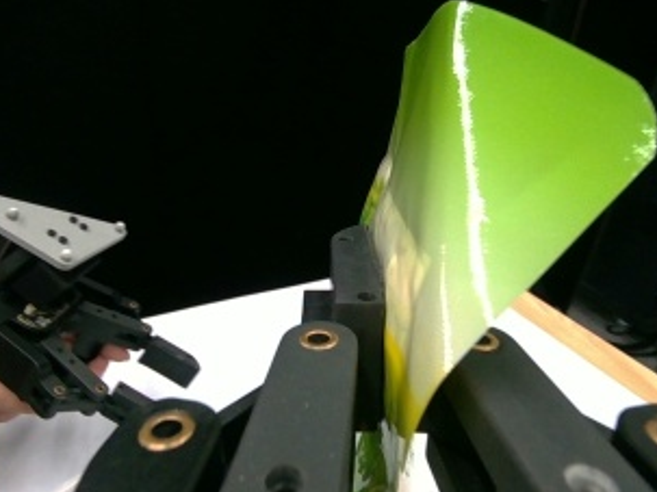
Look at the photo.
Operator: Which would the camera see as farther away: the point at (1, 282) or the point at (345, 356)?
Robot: the point at (1, 282)
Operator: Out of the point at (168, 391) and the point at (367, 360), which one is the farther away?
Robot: the point at (168, 391)
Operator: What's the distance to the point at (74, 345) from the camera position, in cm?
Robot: about 32.7 cm
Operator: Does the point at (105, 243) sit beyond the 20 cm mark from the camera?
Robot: yes
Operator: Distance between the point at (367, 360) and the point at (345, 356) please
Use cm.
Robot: about 1.5 cm
